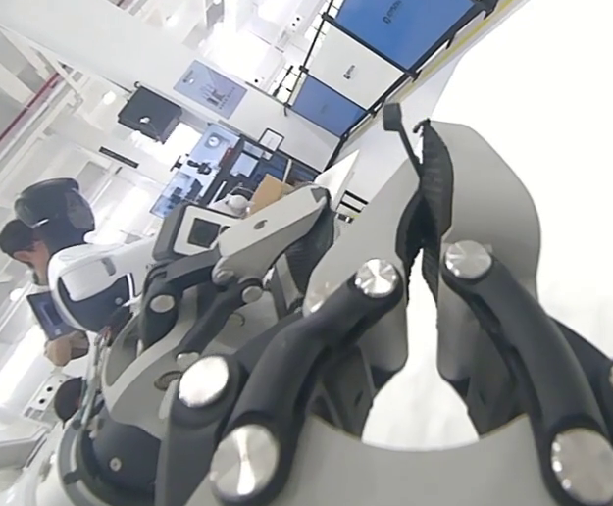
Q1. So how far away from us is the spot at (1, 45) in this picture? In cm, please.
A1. Around 518.5 centimetres

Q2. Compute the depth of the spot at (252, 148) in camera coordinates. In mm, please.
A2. Around 3411 millimetres

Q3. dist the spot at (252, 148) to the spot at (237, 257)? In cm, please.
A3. Around 331.9 centimetres

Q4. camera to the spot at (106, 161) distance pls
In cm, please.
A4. Around 617.0 centimetres

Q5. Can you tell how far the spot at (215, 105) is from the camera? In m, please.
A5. Around 4.495 metres

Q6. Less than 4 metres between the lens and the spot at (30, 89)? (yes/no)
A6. No

